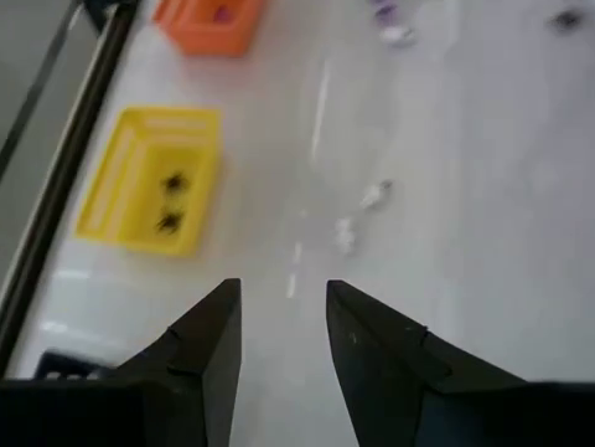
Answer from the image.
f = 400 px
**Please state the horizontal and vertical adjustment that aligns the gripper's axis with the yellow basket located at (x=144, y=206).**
12.4 cm left, 7.1 cm down

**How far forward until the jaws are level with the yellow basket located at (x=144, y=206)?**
approximately 31.7 cm

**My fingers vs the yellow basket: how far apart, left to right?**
12.4 cm left

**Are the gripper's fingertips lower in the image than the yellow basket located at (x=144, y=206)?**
yes

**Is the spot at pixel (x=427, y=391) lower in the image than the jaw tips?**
yes

